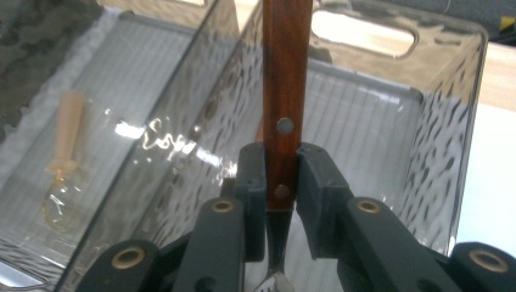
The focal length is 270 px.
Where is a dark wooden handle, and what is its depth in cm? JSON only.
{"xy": [287, 13], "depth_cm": 7.2}
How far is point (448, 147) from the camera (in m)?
0.17
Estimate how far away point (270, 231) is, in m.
0.09
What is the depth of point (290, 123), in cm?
8.2
